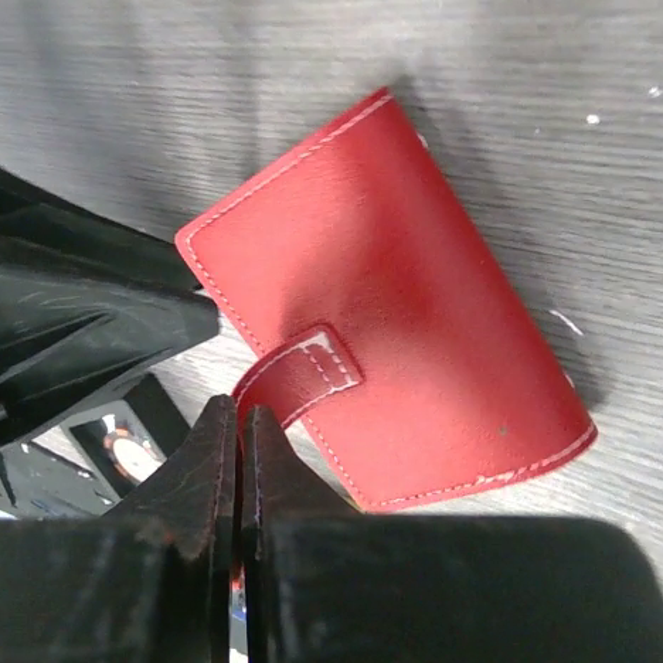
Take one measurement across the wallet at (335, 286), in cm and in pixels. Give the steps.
Actual size ≈ 10.3 cm
Opposite edges: (264, 170), (463, 495)
Size in the image = sqrt((463 - 264)^2 + (495 - 170)^2) = 381 px
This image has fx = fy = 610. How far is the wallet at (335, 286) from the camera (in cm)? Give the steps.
Distance from the camera = focal length * actual size / size in the image = 610 * 10.3 / 381 = 16.5 cm
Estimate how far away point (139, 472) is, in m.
0.31
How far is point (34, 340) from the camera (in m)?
0.18
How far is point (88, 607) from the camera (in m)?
0.03
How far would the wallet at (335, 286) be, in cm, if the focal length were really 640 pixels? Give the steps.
Distance from the camera = focal length * actual size / size in the image = 640 * 10.3 / 381 = 17.3 cm
